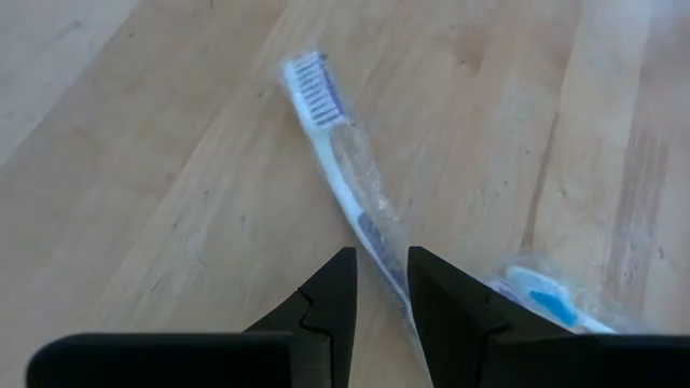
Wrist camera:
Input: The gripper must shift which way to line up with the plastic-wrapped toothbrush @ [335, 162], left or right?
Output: Left
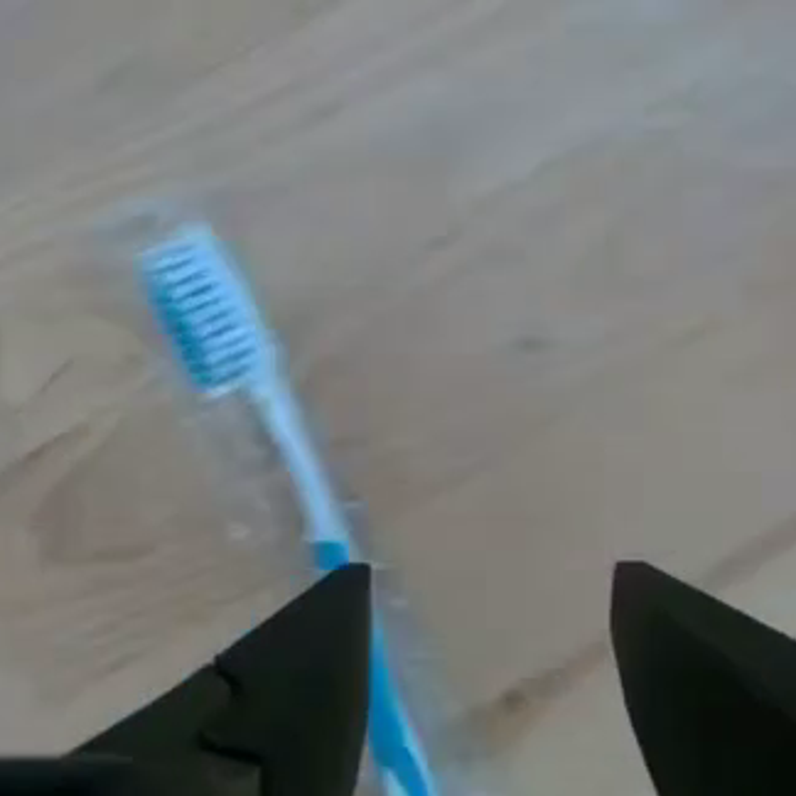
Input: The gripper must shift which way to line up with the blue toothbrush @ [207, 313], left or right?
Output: Left
